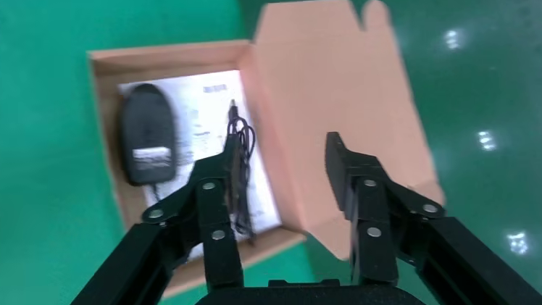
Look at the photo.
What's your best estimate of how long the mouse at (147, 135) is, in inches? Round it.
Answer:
It's 5in long.
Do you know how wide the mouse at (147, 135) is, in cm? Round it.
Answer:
Approximately 5cm.
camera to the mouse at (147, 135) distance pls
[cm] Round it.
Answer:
Around 32cm.
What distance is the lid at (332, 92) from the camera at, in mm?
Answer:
Approximately 425mm.
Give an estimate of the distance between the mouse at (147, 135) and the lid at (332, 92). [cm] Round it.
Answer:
They're about 24cm apart.
